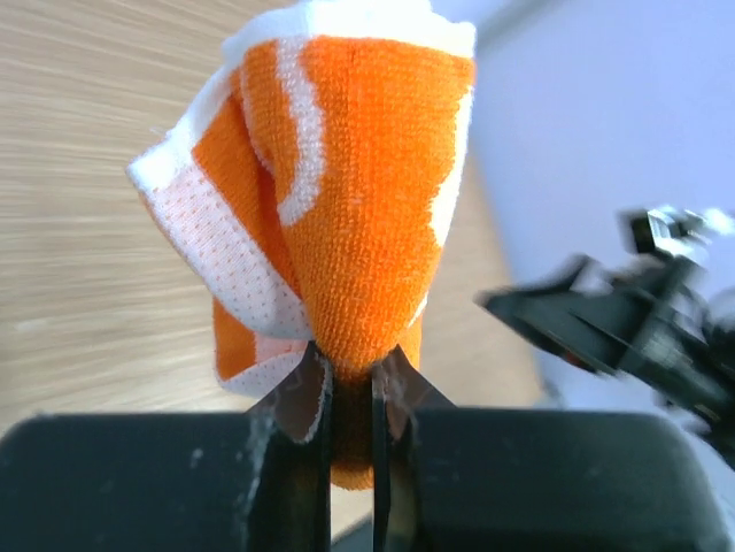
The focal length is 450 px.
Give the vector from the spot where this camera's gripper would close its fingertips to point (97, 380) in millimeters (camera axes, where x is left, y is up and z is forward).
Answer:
(214, -63, 207)

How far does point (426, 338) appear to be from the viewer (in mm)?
640

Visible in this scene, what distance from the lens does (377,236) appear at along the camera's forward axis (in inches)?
4.02

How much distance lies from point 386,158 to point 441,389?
57.4cm

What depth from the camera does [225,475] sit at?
3.1 cm

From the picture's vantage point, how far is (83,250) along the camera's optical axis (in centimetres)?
37.5

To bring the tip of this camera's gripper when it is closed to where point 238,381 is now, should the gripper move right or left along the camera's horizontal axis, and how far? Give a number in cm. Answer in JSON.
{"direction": "left", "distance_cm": 3.8}

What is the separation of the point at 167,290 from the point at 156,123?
0.172 meters

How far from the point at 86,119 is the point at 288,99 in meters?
0.404

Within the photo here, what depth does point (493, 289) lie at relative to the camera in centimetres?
79.6

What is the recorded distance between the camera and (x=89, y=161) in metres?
0.396

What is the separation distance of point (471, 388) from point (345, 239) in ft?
2.046

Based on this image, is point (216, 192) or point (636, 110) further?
point (636, 110)

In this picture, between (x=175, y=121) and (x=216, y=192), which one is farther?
(x=175, y=121)

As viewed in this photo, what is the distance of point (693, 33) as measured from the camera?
688mm

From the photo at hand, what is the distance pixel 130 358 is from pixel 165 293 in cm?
6.5

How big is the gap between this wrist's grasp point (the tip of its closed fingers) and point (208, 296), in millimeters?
328

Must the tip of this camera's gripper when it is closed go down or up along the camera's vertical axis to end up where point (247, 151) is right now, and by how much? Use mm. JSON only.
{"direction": "up", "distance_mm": 49}

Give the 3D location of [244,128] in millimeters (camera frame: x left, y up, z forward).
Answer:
(30, 36, 107)

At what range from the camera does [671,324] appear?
0.327 metres

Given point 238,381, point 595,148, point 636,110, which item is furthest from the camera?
point 595,148

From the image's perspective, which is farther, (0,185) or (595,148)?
(595,148)

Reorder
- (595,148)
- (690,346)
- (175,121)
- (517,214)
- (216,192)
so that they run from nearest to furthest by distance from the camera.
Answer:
1. (216,192)
2. (690,346)
3. (175,121)
4. (595,148)
5. (517,214)

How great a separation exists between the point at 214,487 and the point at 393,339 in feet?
0.271

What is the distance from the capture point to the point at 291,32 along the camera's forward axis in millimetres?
95

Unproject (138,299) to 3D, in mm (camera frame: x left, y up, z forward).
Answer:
(202, -18, 394)

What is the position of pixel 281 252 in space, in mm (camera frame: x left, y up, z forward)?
(23, 7, 118)
